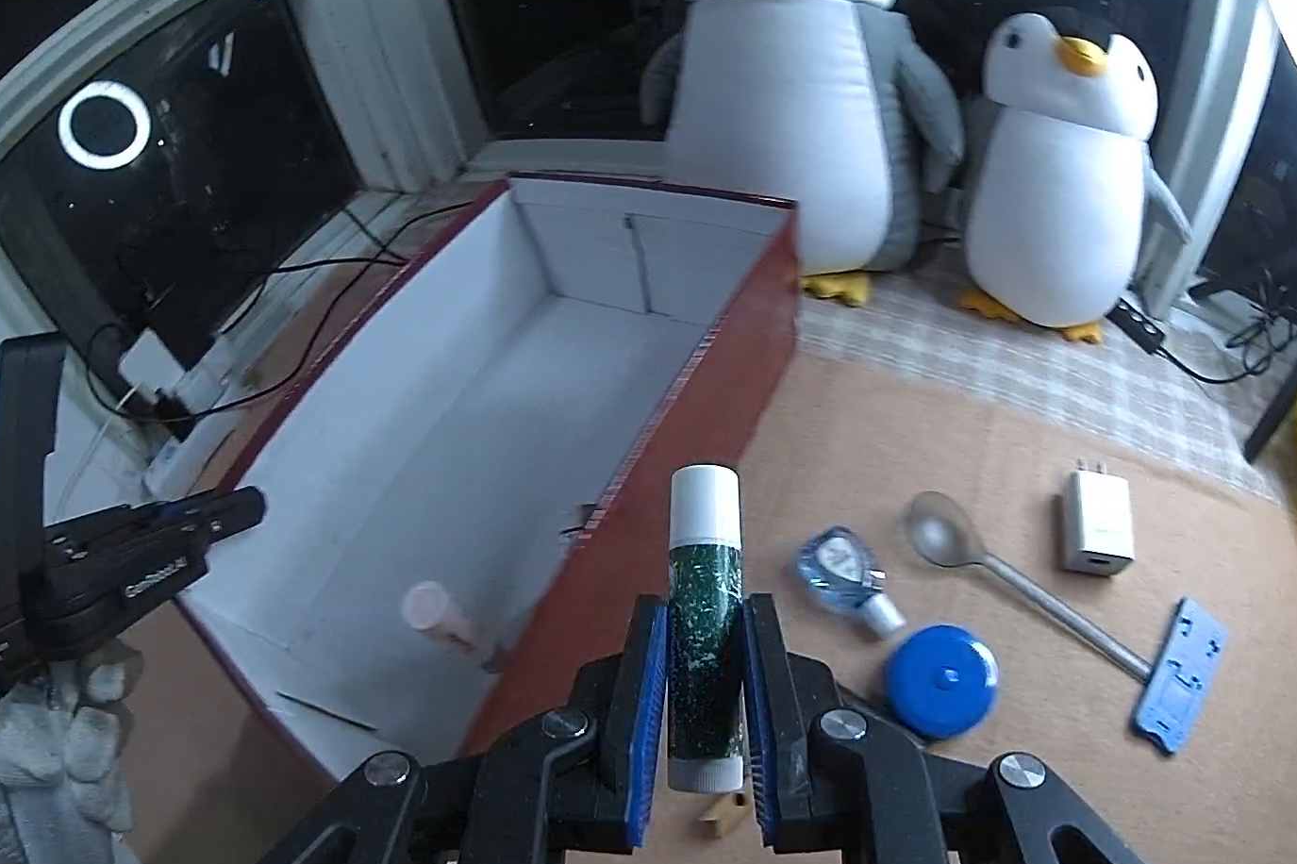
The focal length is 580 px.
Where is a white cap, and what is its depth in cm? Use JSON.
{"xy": [706, 506], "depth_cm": 13.0}
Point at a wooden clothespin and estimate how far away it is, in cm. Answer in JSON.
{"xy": [724, 817], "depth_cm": 20.3}
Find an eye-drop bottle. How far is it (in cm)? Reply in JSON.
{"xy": [842, 567], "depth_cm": 25.0}
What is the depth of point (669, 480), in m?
0.219
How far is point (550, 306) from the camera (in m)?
0.395
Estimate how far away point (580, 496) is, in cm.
30.4
